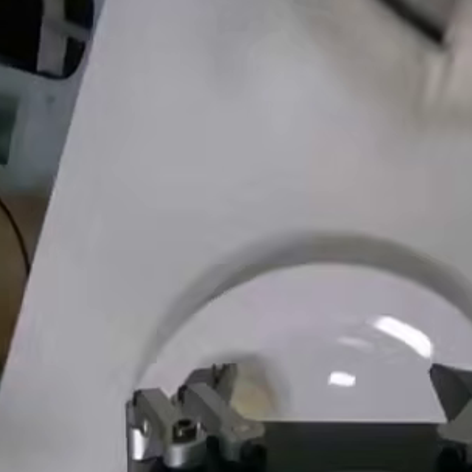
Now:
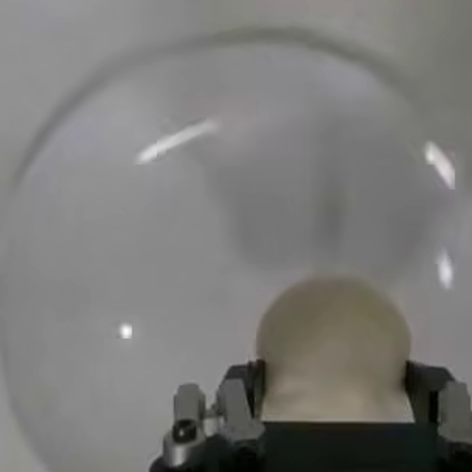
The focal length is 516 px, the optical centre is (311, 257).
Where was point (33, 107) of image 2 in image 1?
[167, 292]
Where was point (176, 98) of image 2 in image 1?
[275, 299]
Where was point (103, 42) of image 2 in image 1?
[223, 245]
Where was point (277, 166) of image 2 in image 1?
[348, 352]
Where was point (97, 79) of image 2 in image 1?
[216, 273]
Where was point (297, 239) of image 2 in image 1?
[358, 409]
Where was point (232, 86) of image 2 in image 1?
[319, 291]
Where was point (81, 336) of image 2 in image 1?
hidden
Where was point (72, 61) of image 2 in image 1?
[199, 258]
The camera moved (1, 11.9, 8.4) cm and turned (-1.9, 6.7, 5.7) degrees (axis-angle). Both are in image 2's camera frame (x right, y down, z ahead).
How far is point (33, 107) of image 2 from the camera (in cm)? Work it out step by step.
Same point in image 1: (167, 292)
Lens distortion: small
Without the rotation = (167, 292) rotated by (1.9, -6.7, -5.7) degrees = (104, 294)
Disparity in y = 294 − 107 = 187 px
Pixels from centre = 294 − 257 = 37 px
Depth = (focal length × move down − pixels from centre × move ahead) ÷ disparity = (516 × 11.9 − 37 × 8.4) ÷ 187 = (6140.4 − 310.8) ÷ 187 = 5829.6 ÷ 187 = 31.2 cm
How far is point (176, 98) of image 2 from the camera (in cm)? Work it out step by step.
Same point in image 1: (275, 299)
Lens distortion: small
Without the rotation = (275, 299) rotated by (1.9, -6.7, -5.7) degrees = (217, 289)
Disparity in y = 289 − 98 = 191 px
Pixels from centre = 289 − 257 = 32 px
Depth = (focal length × move down − pixels from centre × move ahead) ÷ disparity = (516 × 11.9 − 32 × 8.4) ÷ 191 = (6140.4 − 268.8) ÷ 191 = 5871.6 ÷ 191 = 30.7 cm
